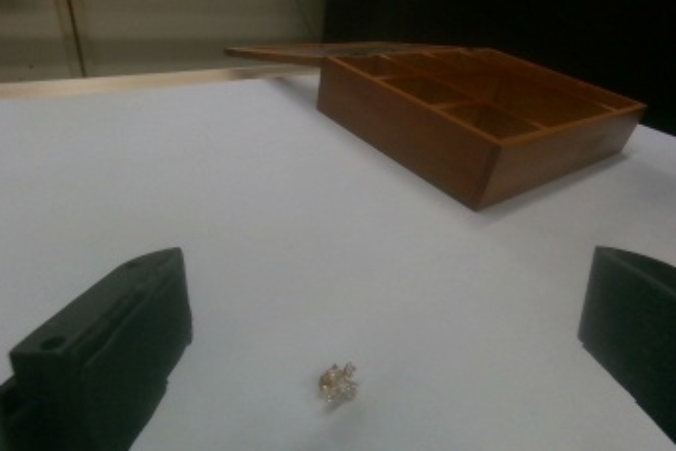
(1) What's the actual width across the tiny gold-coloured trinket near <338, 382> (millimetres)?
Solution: 15 millimetres
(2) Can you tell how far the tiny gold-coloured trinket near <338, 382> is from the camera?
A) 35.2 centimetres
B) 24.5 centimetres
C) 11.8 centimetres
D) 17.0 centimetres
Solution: D
